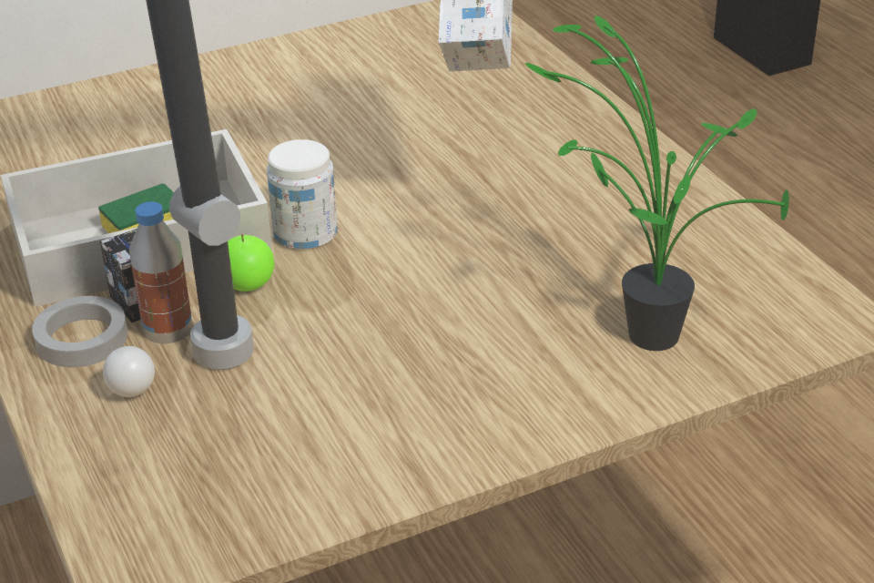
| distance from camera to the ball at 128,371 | 1.62 m |
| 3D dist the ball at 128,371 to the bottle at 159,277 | 0.12 m |
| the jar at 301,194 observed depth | 1.83 m |
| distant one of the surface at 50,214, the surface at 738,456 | the surface at 738,456 |
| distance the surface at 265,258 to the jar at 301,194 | 0.10 m |
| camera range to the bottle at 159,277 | 1.68 m |
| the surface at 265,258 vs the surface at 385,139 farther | the surface at 385,139 |
